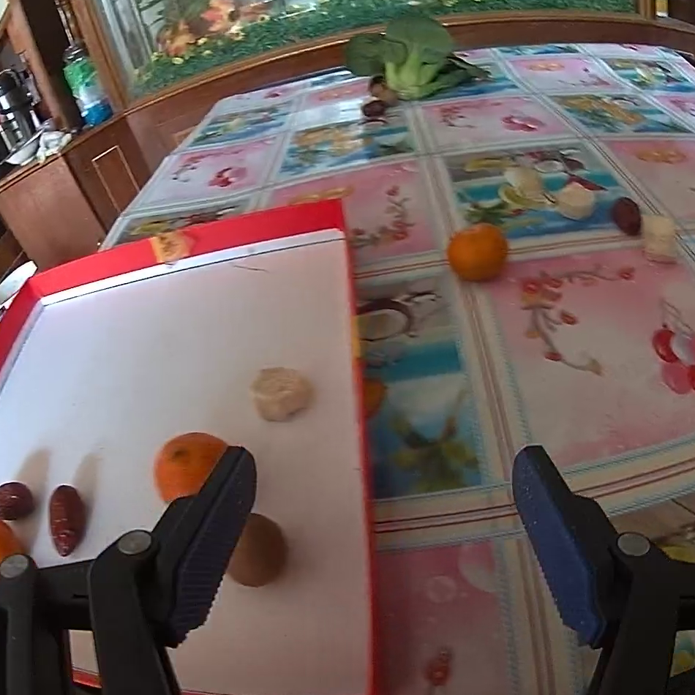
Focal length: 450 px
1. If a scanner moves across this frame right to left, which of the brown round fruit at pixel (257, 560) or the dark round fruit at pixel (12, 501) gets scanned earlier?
the brown round fruit
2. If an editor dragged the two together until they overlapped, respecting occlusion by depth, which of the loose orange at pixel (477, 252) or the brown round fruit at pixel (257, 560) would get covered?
the loose orange
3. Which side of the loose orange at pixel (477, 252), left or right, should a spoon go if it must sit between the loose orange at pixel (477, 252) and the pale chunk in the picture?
left
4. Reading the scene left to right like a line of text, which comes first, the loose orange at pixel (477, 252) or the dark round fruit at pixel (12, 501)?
the dark round fruit
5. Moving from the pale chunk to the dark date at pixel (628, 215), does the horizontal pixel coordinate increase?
yes
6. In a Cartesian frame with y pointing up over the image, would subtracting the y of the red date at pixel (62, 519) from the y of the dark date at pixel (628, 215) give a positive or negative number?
positive
